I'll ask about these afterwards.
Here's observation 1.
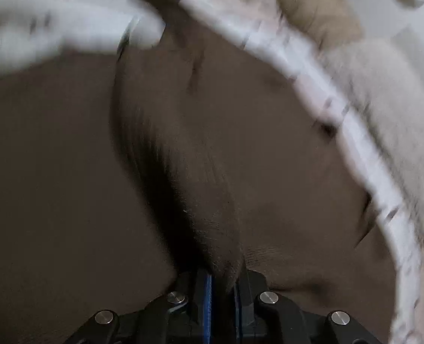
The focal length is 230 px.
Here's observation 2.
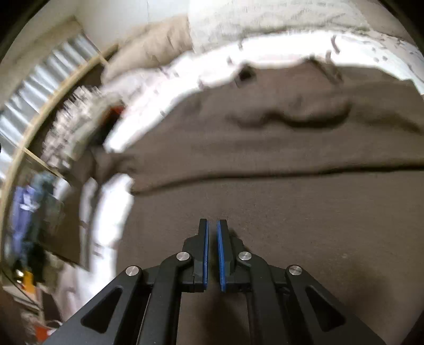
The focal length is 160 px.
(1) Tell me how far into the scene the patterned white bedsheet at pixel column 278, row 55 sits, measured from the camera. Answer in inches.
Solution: 9.7
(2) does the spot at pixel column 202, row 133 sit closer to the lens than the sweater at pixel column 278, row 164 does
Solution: No
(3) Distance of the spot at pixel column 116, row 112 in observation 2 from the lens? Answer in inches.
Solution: 18.1
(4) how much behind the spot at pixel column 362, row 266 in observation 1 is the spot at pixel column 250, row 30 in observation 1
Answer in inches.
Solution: 8.2
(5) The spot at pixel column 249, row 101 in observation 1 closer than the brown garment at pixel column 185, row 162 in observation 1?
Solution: No
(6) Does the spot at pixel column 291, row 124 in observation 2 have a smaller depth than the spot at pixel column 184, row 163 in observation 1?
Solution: No
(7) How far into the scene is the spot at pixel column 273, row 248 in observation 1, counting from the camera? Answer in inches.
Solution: 5.5
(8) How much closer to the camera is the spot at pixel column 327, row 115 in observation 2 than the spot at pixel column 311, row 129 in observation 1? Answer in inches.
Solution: 6.3
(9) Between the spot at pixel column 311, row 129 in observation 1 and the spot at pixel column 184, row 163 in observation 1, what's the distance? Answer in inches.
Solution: 8.9
